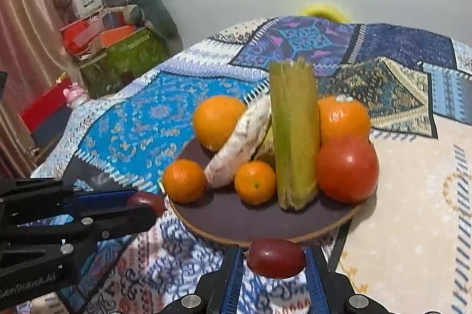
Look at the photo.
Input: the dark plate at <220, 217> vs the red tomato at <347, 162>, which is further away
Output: The dark plate sits farther back.
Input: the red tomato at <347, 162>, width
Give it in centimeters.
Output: Around 4.6 cm across.
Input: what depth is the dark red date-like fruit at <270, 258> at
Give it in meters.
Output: Its depth is about 0.113 m.
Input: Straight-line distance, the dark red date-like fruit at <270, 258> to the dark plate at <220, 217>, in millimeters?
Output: I get 105 mm.
